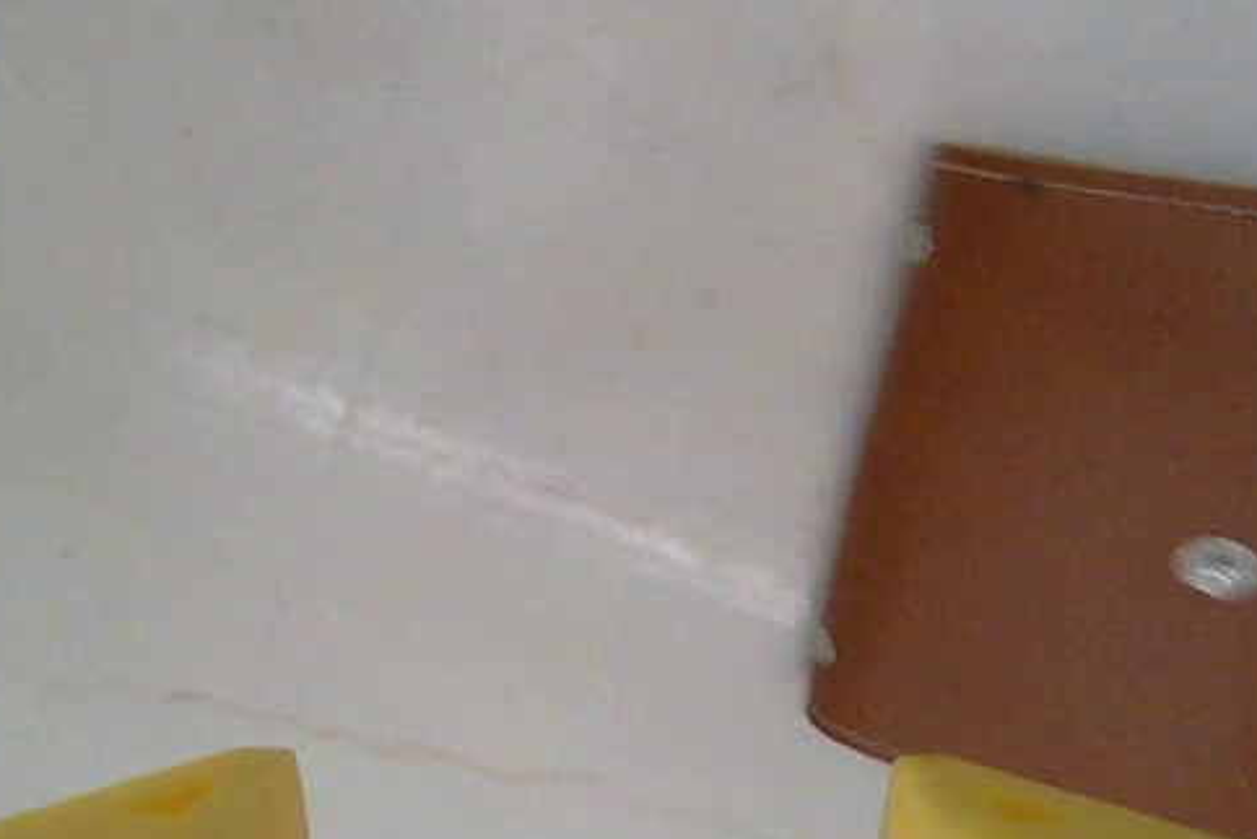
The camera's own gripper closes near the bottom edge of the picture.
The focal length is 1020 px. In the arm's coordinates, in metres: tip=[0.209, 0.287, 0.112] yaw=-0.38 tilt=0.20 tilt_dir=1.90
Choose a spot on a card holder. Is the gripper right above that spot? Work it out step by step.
Card holder: pixel (1133, 513)
Going straight down, the gripper lands at: (664, 448)
Offset right in the picture ≈ 0.073 m
Offset up in the picture ≈ 0.001 m
Picture right, in the arm's axes = (cos(yaw), sin(yaw)) = (cos(-0.38), sin(-0.38)) = (0.929, -0.371)
Picture up, in the arm's axes = (-sin(yaw), cos(yaw)) = (0.371, 0.929)
Move = offset right · picture right + offset up · picture up = 0.073 · (0.929, -0.371) + 0.001 · (0.371, 0.929) = (0.068, -0.026) m
New position = tip + move = (0.209, 0.287) + (0.068, -0.026) = (0.277, 0.261) m
Length of the move = √(0.068² + (-0.026)²) = 0.073 m
Lined up (within 0.02 m)? 0.073 ≥ 0.02, so no
